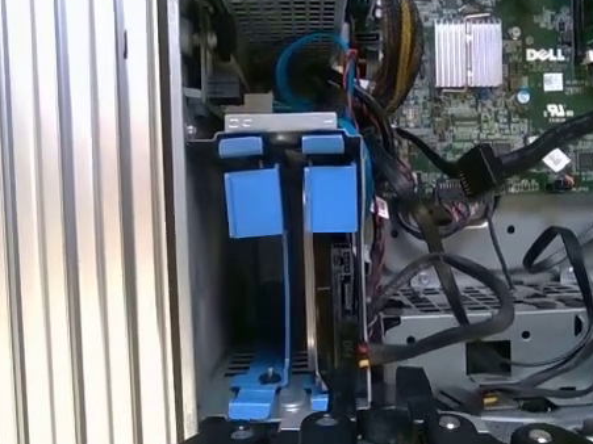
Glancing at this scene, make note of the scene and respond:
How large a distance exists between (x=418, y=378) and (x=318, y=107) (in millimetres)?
163

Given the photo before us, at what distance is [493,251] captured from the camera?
35.1 cm

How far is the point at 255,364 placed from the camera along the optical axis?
0.265m

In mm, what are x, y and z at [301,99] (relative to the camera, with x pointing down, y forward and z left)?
(-64, 271, -3)

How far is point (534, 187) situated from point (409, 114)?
97 millimetres

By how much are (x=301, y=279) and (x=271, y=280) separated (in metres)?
0.117

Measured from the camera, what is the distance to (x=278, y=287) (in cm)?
35.0

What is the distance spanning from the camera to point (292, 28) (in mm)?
249

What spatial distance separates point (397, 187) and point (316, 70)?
0.274 ft

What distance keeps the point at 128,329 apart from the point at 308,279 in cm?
20.7

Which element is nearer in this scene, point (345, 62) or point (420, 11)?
point (345, 62)

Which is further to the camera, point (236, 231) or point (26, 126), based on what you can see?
point (26, 126)

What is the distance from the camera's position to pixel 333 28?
250 mm

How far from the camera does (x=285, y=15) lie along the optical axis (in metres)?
0.234

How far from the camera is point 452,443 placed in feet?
0.325

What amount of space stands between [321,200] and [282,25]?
95 mm

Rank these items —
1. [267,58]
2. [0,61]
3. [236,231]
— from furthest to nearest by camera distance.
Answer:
[0,61] > [267,58] > [236,231]

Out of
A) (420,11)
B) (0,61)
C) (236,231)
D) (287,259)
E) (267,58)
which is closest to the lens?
(236,231)

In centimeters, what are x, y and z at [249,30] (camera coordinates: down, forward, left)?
(-9.2, 25.2, 2.2)

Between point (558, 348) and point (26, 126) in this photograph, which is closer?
point (558, 348)

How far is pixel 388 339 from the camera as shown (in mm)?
263

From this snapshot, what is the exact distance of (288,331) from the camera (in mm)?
246

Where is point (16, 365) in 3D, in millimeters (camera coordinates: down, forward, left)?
(102, 379, 197)
